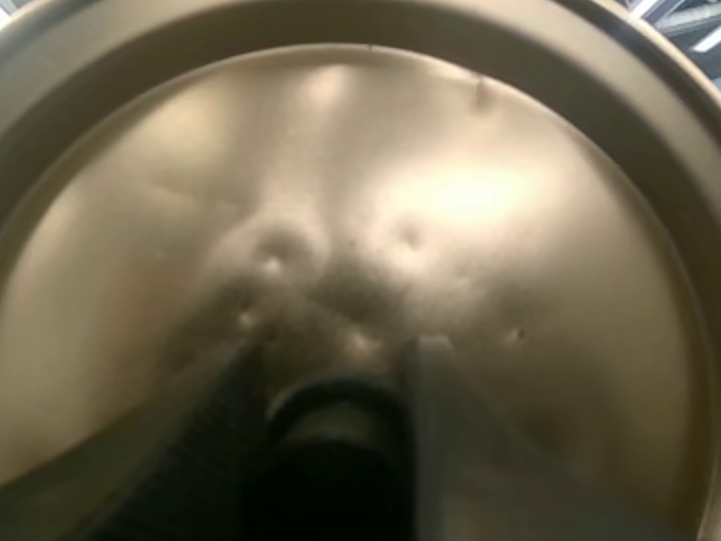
1. Is the gap between the camera and the surface at (517, 353) smaller than 30 centimetres? Write 1 for yes and 0 for no.
1
2. I need to know: is the surface at (199, 207) over 8 centimetres from the camera? Write 1 for yes and 0 for no.
1
3. What's the camera depth reading for the surface at (639, 315) in centimeters?
approx. 14.6 centimetres
4. Range to the surface at (683, 287) in centimeters?
approx. 14.5 centimetres
5. Estimate the camera's range to the surface at (151, 157). (Unit: centimeters)
approx. 14.7 centimetres
